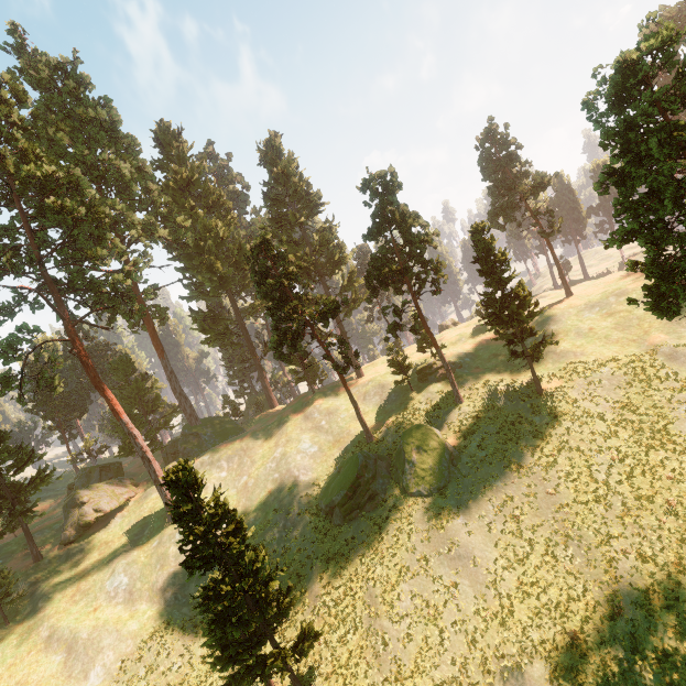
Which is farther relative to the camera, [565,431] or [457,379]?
[457,379]

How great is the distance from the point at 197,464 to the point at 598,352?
46.9 m

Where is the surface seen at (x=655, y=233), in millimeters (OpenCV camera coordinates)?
(14936, -5215, 16731)

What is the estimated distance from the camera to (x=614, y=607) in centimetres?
1854

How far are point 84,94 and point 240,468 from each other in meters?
53.8

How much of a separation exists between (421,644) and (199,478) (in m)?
16.4

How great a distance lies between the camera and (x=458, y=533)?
2477cm

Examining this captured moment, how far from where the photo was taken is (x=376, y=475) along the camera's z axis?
31642 mm

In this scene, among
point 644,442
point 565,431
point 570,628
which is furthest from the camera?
point 565,431

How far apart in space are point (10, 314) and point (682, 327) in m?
66.2

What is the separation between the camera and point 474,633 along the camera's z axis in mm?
20396

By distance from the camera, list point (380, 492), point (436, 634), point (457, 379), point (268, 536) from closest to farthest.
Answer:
point (436, 634)
point (380, 492)
point (268, 536)
point (457, 379)

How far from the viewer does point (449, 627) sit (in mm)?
21121

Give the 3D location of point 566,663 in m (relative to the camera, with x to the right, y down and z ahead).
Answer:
(11.29, 16.17, 17.83)

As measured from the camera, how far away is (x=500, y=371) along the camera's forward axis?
125 feet

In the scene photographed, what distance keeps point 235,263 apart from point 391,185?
1232 inches

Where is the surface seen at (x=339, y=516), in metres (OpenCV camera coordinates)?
(-0.29, 15.13, 30.75)

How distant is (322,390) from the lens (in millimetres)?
52428

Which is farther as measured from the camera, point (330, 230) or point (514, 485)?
point (330, 230)

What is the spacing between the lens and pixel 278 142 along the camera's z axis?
5423 centimetres

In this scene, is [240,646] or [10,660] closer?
[240,646]

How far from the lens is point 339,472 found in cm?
3347

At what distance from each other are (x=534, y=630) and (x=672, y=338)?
26060 millimetres
